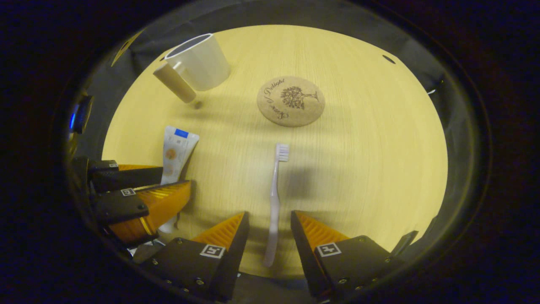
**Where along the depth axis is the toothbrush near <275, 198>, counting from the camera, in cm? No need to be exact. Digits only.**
15

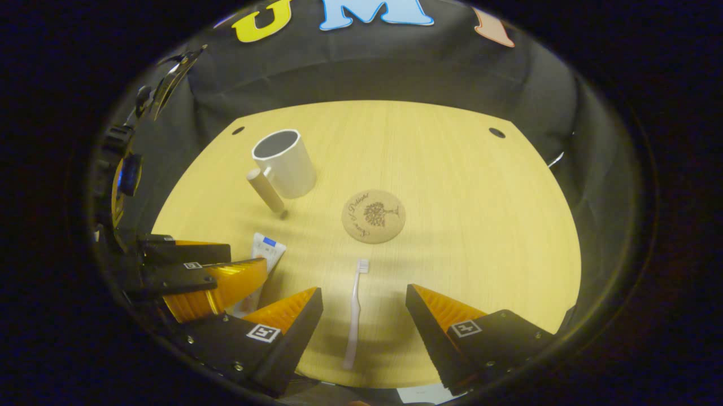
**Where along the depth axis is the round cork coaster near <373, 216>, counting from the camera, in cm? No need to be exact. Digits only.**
28

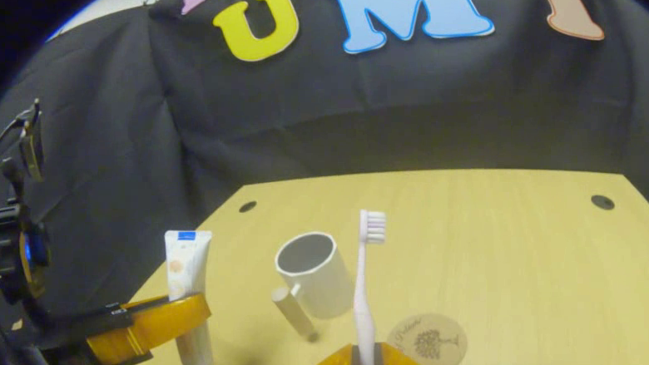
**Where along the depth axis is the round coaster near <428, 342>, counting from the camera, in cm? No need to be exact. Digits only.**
24

